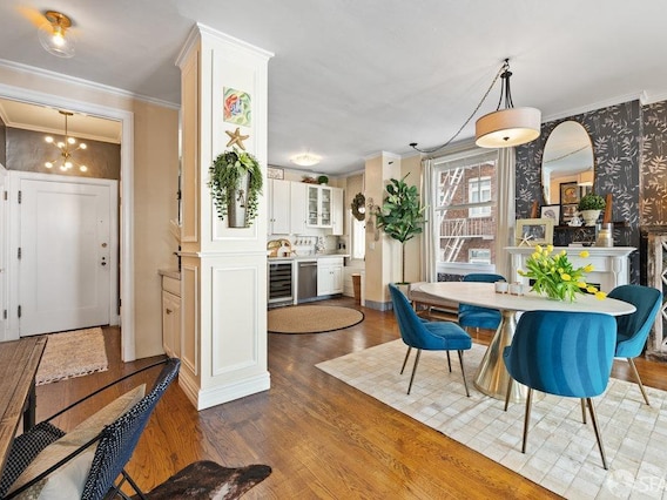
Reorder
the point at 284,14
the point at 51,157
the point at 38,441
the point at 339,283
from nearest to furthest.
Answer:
the point at 38,441
the point at 284,14
the point at 51,157
the point at 339,283

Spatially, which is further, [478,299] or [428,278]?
[428,278]

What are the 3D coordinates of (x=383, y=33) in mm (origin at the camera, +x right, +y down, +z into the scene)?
(363, -1555, 2294)

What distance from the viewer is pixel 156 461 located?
1.78 metres

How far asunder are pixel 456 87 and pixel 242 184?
2254mm

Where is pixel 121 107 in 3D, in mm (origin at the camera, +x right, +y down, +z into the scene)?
(-2036, -1377, 3200)

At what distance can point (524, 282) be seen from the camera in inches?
151

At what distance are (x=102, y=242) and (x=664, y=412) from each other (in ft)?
20.0

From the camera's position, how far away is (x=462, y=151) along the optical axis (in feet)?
15.4

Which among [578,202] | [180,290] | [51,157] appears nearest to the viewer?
[180,290]

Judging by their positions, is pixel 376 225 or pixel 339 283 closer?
pixel 376 225

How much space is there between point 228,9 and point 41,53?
1.69 metres

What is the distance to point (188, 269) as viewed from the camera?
8.39 feet

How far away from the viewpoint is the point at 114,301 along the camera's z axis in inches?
182

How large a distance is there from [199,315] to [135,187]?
1705mm

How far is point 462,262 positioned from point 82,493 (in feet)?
16.0

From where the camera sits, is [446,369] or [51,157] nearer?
[446,369]

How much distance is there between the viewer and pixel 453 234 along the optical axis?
5.05 meters

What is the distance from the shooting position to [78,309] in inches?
175

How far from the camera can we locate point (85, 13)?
6.97ft

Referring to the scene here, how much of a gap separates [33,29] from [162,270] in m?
2.03

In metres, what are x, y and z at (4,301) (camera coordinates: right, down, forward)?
(-3.76, 0.59, 3.86)

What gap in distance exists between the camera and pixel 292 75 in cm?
294
